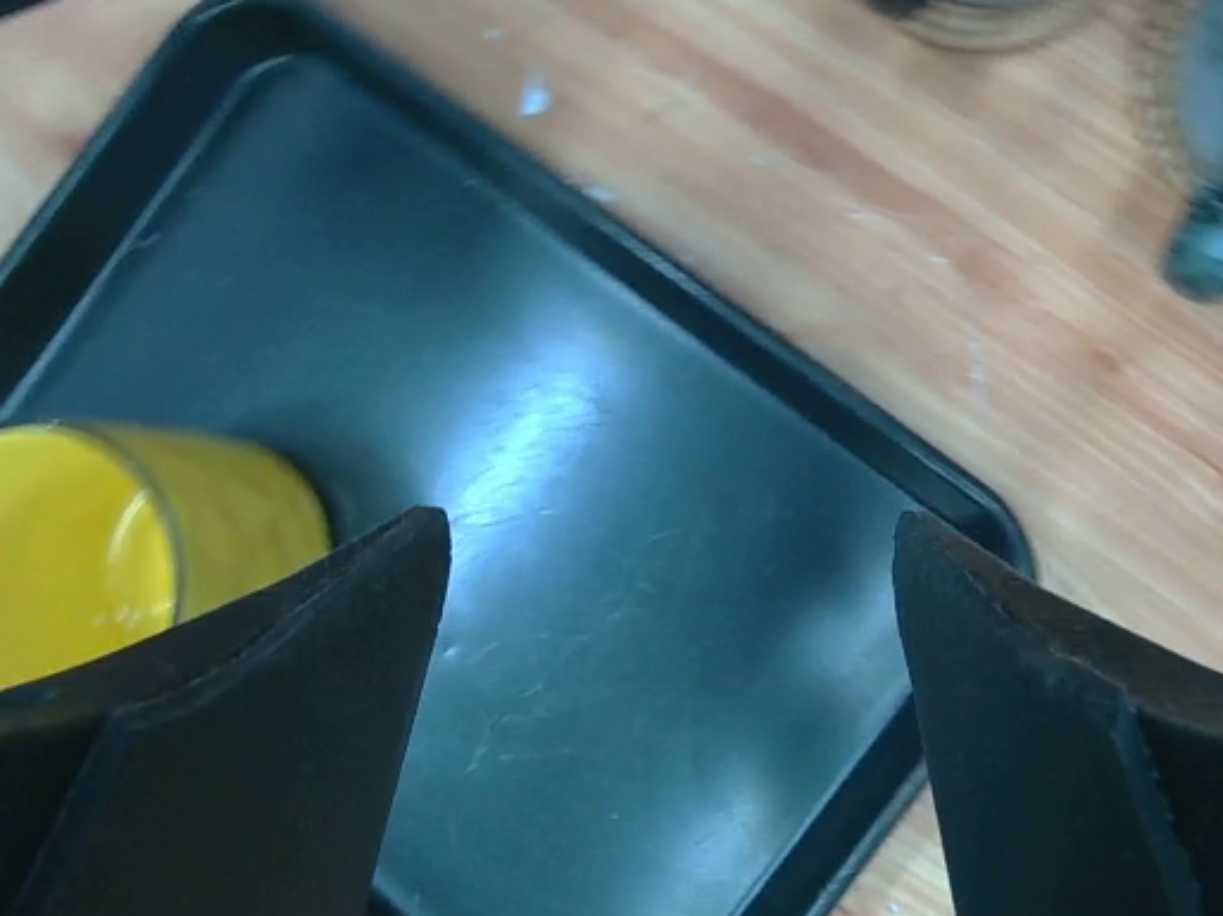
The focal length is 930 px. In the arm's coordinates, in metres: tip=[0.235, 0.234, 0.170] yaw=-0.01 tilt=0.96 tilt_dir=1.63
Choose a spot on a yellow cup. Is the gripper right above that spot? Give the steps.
Yellow cup: pixel (98, 536)
Going straight down, the gripper lands at: (727, 516)
Gap right in the image ≈ -0.207 m
Gap up in the image ≈ -0.008 m
Image right, in the arm's axes = (cos(yaw), sin(yaw)) = (cos(-0.01), sin(-0.01)) = (1.000, -0.010)
Image up, in the arm's axes = (-sin(yaw), cos(yaw)) = (0.010, 1.000)
Move = gap right × image right + gap up × image up = -0.207 × (1.000, -0.010) + (-0.008) × (0.010, 1.000) = (-0.207, -0.006) m
Goal = tip + move = (0.235, 0.234) + (-0.207, -0.006) = (0.028, 0.228) m
Distance to move = √((-0.207)² + (-0.006)²) = 0.207 m
Lined up (within 0.02 m)? 0.207 ≥ 0.02, so no
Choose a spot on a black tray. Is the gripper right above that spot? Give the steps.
Black tray: pixel (298, 258)
Going straight down, the gripper lands at: (727, 516)
Gap right in the image ≈ -0.151 m
Gap up in the image ≈ 0.089 m
Image right, in the arm's axes = (cos(yaw), sin(yaw)) = (cos(-0.01), sin(-0.01)) = (1.000, -0.010)
Image up, in the arm's axes = (-sin(yaw), cos(yaw)) = (0.010, 1.000)
Move = gap right × image right + gap up × image up = -0.151 × (1.000, -0.010) + 0.089 × (0.010, 1.000) = (-0.150, 0.091) m
Goal = tip + move = (0.235, 0.234) + (-0.150, 0.091) = (0.085, 0.325) m
Distance to move = √((-0.150)² + 0.091²) = 0.175 m
Lined up (within 0.02 m)? 0.175 ≥ 0.02, so no
